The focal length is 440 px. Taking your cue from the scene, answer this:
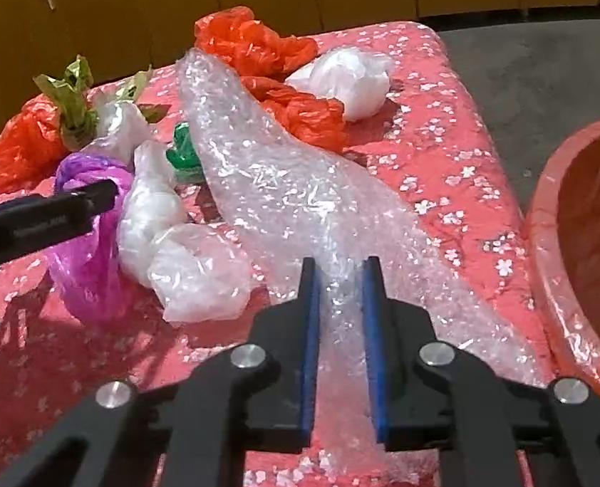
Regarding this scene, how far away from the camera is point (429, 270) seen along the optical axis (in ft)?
0.422

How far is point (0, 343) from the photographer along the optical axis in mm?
250

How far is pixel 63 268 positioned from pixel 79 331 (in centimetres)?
4.6

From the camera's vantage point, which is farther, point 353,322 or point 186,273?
point 186,273

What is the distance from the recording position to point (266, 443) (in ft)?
0.242

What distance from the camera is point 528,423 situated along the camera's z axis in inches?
2.58

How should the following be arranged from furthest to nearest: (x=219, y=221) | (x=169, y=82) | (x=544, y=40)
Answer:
1. (x=544, y=40)
2. (x=169, y=82)
3. (x=219, y=221)

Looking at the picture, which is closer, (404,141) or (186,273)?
(186,273)

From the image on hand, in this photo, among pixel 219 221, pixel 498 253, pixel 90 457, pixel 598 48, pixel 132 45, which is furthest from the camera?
pixel 132 45

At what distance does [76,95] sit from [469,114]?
30.6cm

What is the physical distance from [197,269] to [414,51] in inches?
12.03

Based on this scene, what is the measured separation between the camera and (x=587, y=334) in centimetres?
15.6

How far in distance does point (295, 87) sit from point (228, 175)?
0.230 meters

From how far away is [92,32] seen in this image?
1.611m

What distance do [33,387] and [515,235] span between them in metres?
0.293

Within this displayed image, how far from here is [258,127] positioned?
15.4 centimetres

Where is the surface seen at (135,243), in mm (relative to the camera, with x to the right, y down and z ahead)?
(-93, 2, 236)

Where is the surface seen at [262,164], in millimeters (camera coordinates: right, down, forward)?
(-12, -26, 142)

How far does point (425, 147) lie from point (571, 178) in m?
0.102

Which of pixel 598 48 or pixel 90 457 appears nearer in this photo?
pixel 90 457

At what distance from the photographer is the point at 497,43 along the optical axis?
134.5 centimetres

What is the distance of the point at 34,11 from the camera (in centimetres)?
154.2

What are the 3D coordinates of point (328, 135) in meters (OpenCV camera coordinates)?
(0.016, -0.062, 0.246)
